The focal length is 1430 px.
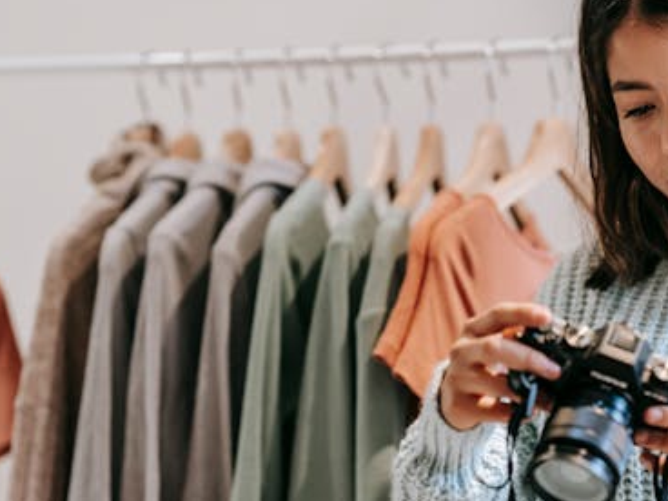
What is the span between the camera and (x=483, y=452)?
3.28ft

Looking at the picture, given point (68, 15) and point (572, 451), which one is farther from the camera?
point (68, 15)

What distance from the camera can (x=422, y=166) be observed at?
58.2 inches

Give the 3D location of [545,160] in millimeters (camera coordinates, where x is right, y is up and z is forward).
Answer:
(211, 90, 1422)

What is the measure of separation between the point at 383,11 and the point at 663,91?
992 millimetres

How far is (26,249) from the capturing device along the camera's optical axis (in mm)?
2158

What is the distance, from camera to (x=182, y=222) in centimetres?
139

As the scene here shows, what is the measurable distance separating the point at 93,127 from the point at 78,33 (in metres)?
0.14

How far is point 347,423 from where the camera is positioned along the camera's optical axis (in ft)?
4.25

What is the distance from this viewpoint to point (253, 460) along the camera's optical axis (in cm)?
130

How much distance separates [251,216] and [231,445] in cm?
22

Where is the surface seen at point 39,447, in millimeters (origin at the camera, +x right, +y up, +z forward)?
(-282, -189, 1410)

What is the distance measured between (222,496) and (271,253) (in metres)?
0.23

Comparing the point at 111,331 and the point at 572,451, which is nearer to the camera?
the point at 572,451

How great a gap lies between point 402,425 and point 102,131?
99cm

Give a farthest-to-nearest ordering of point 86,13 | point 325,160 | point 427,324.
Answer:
point 86,13 → point 325,160 → point 427,324

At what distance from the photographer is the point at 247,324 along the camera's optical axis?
139 cm

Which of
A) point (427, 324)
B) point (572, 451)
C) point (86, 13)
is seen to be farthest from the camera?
point (86, 13)

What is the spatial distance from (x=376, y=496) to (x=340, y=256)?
22cm

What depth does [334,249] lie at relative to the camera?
133 centimetres

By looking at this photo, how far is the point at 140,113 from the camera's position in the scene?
83.0 inches

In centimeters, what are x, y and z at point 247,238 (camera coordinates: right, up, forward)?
(-8, 1, 139)
